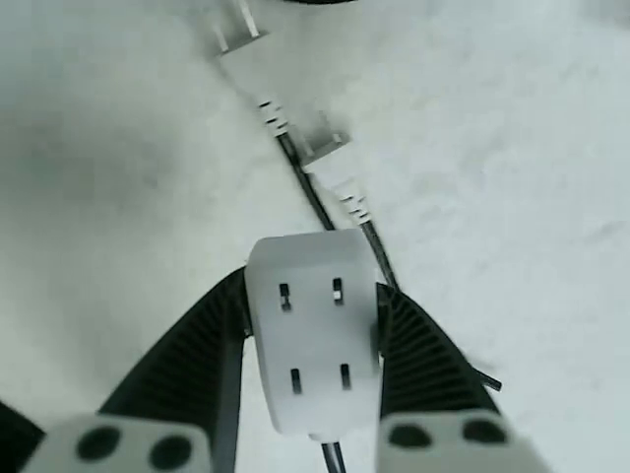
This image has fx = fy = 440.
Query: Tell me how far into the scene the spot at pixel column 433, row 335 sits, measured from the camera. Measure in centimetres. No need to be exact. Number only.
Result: 11
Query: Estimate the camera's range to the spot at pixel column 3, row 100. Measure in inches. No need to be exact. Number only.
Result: 7
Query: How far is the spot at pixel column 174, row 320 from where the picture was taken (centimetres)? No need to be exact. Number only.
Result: 23
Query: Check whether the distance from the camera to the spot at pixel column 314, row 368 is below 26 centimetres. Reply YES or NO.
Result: YES
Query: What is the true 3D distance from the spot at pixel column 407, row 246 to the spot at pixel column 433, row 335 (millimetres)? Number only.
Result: 112
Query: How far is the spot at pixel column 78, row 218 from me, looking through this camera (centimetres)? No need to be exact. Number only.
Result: 21
